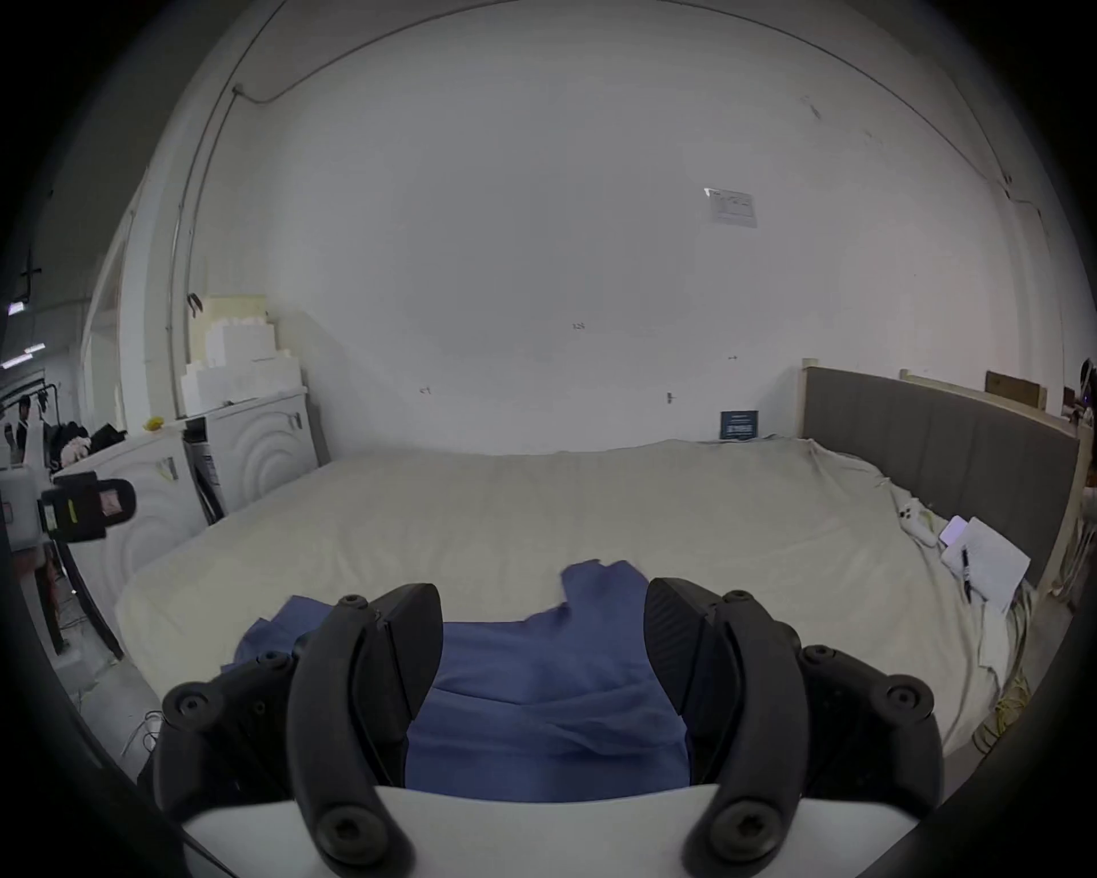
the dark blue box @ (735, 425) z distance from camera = 1.189 meters
